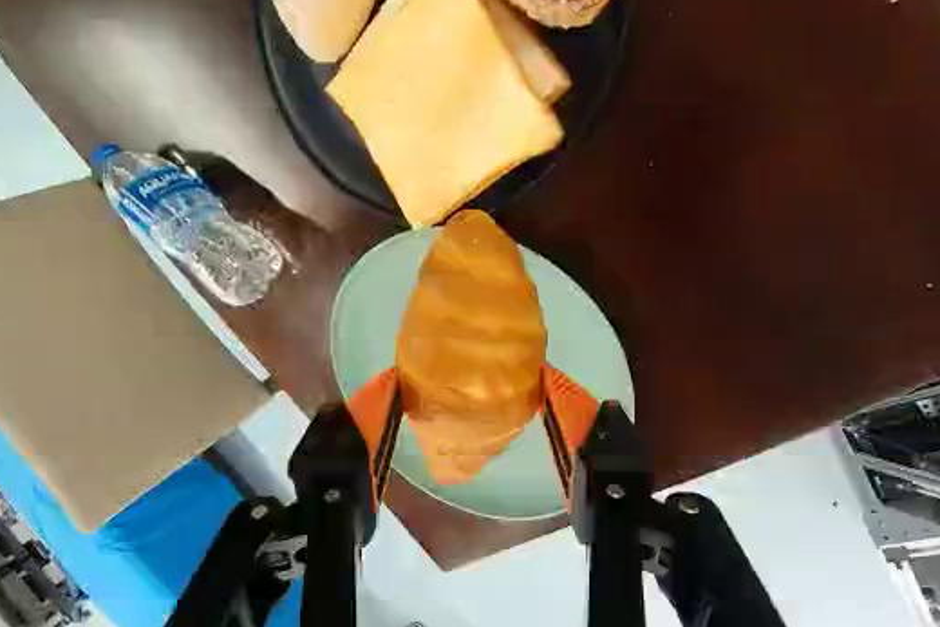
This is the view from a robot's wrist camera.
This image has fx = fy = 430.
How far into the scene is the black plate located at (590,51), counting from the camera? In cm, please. 24.3
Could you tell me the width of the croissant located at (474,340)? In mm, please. 60
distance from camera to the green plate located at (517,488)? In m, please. 0.373
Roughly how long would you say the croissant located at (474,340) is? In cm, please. 10.2
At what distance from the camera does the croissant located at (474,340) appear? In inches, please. 6.5
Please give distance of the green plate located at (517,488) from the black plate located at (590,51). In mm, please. 331
